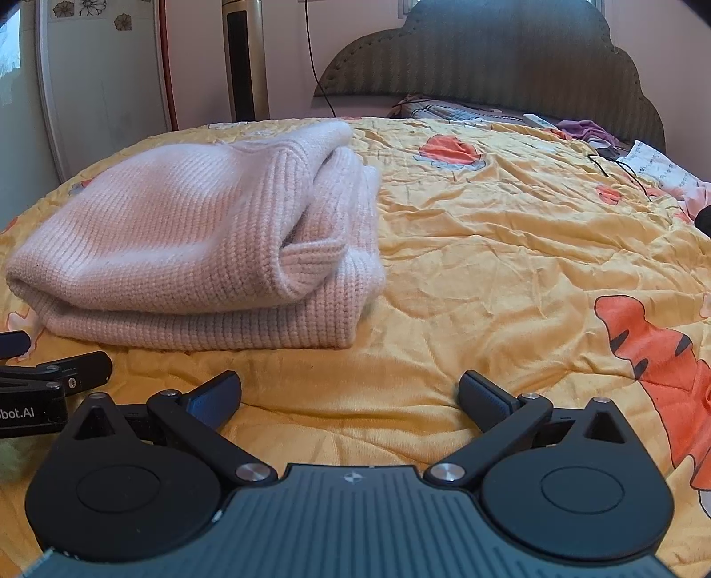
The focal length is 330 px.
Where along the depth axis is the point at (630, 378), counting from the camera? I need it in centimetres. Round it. 12
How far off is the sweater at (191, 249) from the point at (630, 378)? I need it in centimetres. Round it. 23
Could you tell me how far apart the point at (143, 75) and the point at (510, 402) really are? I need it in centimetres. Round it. 162
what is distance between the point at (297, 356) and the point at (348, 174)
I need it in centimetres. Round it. 11
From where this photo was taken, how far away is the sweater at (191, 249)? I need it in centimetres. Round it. 14
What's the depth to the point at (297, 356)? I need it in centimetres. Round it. 15
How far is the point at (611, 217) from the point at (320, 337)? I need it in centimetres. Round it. 30
